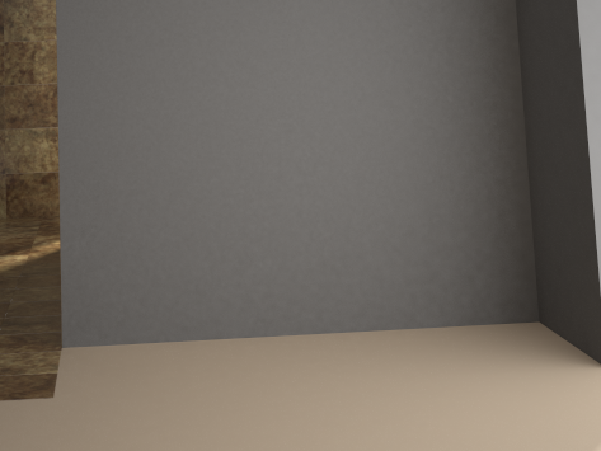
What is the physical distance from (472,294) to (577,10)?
1581 millimetres

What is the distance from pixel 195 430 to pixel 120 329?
1211 mm

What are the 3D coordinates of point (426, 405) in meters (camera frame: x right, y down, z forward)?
(0.48, 0.66, 4.76)

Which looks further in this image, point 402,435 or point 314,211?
point 314,211

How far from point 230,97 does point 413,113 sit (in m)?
0.92

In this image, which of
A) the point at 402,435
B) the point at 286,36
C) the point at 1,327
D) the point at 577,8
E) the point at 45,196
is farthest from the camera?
the point at 45,196

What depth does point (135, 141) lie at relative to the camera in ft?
17.9

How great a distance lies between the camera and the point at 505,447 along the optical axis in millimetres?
4334

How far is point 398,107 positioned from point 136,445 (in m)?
2.16

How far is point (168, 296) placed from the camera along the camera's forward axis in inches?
221

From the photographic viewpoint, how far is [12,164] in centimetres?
912

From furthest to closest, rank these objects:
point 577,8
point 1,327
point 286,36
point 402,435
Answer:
point 1,327 > point 286,36 > point 577,8 > point 402,435

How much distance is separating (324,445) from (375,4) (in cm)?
220

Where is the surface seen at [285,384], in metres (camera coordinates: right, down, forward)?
(-0.07, 0.63, 5.02)

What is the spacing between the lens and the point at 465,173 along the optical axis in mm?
5760

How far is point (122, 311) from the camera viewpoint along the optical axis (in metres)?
5.59

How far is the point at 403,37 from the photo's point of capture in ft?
18.4

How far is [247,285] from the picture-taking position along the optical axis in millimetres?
5667

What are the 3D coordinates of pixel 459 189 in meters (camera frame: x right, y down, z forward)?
(0.79, -0.19, 5.77)

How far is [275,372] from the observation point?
517 centimetres

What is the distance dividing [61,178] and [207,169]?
0.71 meters

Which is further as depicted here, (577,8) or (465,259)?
(465,259)
